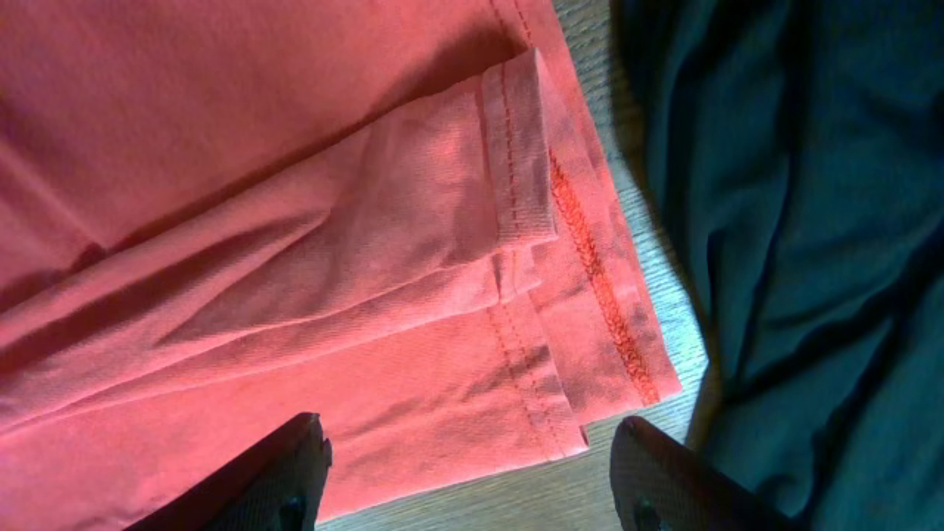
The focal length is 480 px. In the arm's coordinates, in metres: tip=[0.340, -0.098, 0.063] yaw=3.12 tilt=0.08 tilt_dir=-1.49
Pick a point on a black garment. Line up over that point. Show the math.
Black garment: at (788, 89)
Where the gripper would land: (470, 308)
Error right in the picture ≈ 0.082 m
Error up in the picture ≈ 0.066 m
Picture right, in the arm's axes = (cos(yaw), sin(yaw)) = (cos(3.12), sin(3.12)) = (-1.000, 0.022)
Picture up, in the arm's axes = (-sin(yaw), cos(yaw)) = (-0.022, -1.000)
Move = error right * picture right + error up * picture up = 0.082 * (-1.000, 0.022) + 0.066 * (-0.022, -1.000) = (-0.083, -0.064) m
New position = tip + move = (0.340, -0.098) + (-0.083, -0.064) = (0.257, -0.162) m
Length of the move = sqrt((-0.083)^2 + (-0.064)^2) = 0.105 m
Lined up before moving (within 0.02 m)? 0.105 >= 0.02, so no
